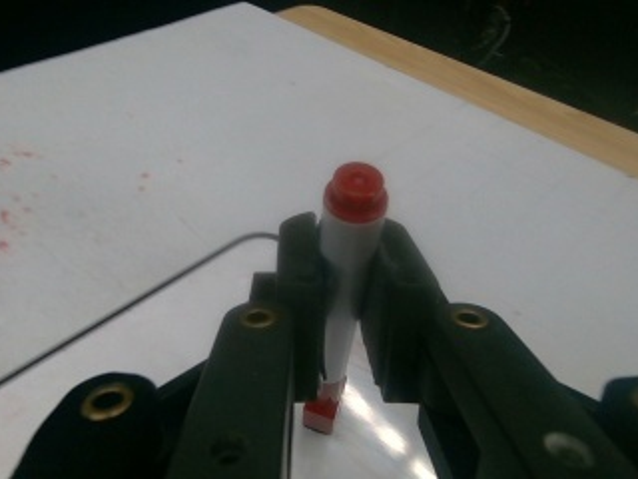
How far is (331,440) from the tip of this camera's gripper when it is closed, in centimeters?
7.9

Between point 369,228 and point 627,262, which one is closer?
point 369,228

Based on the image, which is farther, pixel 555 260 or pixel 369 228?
pixel 555 260

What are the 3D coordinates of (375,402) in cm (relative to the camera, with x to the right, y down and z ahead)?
(2.2, 6.2, 16.7)

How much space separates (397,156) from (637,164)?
0.188 meters

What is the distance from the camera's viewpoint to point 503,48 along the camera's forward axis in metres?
1.712

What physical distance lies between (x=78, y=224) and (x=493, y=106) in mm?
331

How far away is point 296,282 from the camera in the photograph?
0.261 ft

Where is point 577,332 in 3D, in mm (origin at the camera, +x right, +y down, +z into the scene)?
(116, 42, 199)

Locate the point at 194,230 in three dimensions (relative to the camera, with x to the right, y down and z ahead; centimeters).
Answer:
(-6.6, -0.5, 22.8)

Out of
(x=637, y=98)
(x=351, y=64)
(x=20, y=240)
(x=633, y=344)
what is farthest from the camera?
(x=637, y=98)

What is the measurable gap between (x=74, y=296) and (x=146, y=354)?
52 mm

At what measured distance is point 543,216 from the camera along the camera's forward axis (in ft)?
0.826

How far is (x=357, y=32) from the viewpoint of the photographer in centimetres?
46.7

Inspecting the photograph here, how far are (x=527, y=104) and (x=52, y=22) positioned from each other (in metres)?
0.498

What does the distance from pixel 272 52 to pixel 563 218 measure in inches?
10.57

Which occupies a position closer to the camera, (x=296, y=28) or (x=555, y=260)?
(x=555, y=260)

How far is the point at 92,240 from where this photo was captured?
22.0 centimetres

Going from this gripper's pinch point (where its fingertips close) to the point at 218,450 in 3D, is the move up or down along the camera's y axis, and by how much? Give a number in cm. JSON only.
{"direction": "down", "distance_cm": 1.8}

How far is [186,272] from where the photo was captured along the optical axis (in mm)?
208

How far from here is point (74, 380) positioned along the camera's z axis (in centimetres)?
16.5

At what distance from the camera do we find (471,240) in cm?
23.6

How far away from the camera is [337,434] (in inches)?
6.22

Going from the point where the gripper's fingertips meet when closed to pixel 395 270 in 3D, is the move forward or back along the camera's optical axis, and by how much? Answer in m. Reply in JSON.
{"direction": "back", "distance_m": 0.031}

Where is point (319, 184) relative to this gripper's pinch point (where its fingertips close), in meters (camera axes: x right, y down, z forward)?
(-0.004, -0.039, 0.148)

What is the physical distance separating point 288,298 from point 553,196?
0.787 ft

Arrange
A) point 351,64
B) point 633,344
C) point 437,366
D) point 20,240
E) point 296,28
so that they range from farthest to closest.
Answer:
point 296,28 → point 351,64 → point 20,240 → point 633,344 → point 437,366
